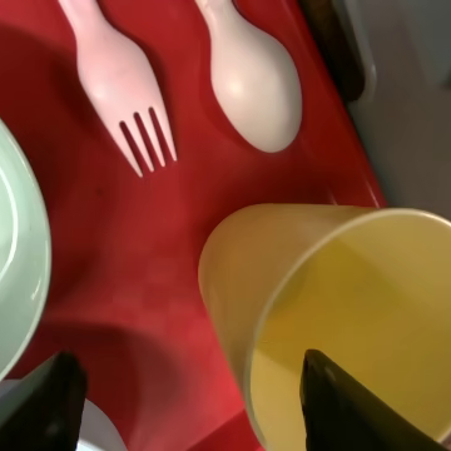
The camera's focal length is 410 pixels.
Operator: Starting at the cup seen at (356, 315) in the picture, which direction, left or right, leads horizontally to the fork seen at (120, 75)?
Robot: left
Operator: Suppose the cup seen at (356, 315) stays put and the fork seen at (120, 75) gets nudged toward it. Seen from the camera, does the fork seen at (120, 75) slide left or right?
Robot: right
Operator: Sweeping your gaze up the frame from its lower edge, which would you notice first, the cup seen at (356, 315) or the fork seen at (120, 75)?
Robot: the cup
